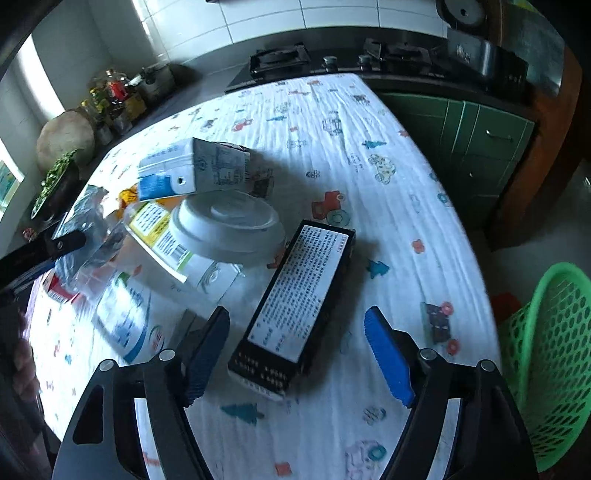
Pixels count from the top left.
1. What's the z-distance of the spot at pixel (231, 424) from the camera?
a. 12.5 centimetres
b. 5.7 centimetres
a.
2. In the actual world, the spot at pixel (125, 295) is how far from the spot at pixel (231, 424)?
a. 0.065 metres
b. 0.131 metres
b.
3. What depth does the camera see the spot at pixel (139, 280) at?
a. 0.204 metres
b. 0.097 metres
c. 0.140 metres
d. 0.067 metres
a.
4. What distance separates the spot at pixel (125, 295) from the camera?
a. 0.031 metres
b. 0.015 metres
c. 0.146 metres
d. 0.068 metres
c.
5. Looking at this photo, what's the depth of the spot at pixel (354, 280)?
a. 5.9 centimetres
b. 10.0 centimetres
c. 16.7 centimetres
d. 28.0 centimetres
c.
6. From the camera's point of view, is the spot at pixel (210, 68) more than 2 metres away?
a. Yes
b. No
b.
